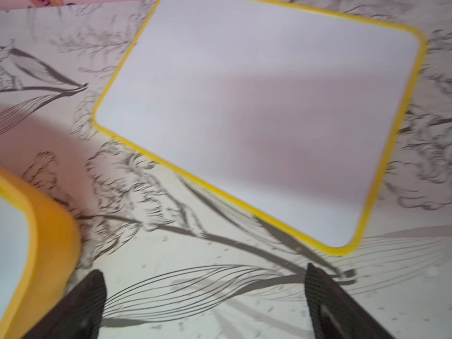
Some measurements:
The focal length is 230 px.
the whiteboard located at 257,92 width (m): 0.212
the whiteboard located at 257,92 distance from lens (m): 0.245
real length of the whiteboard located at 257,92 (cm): 29.7
